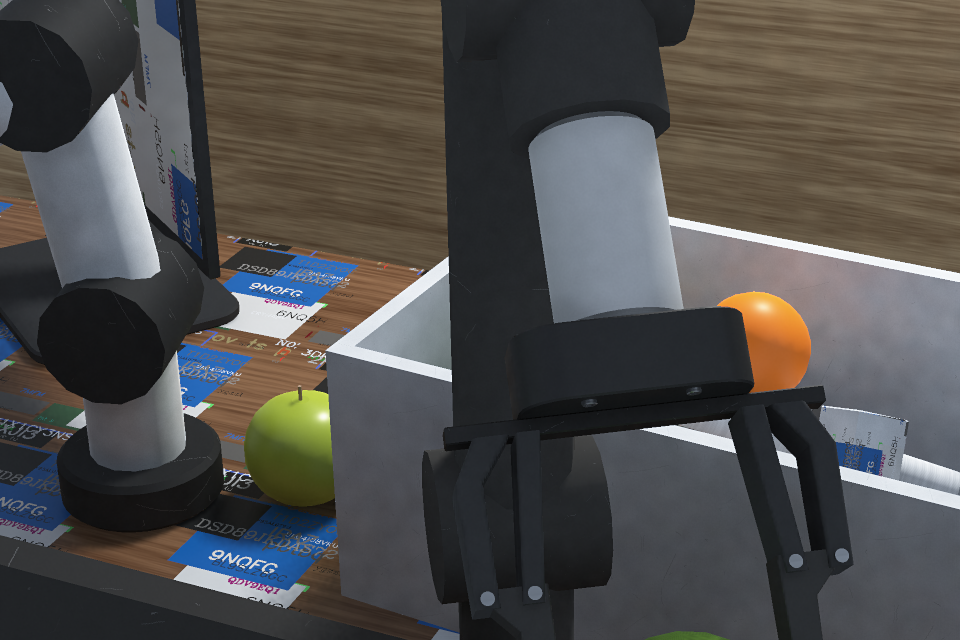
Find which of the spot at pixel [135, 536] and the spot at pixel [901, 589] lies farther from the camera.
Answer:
the spot at pixel [135, 536]
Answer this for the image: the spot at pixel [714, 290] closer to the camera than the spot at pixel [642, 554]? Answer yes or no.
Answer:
no
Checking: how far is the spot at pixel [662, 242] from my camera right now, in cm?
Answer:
around 62.7 centimeters
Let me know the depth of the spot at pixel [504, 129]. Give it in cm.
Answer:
around 78.7 centimeters
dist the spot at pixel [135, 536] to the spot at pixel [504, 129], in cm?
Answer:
around 54.6 centimeters
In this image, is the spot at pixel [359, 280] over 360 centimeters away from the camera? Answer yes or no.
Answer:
no
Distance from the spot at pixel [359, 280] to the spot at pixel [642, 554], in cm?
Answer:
around 58.2 centimeters
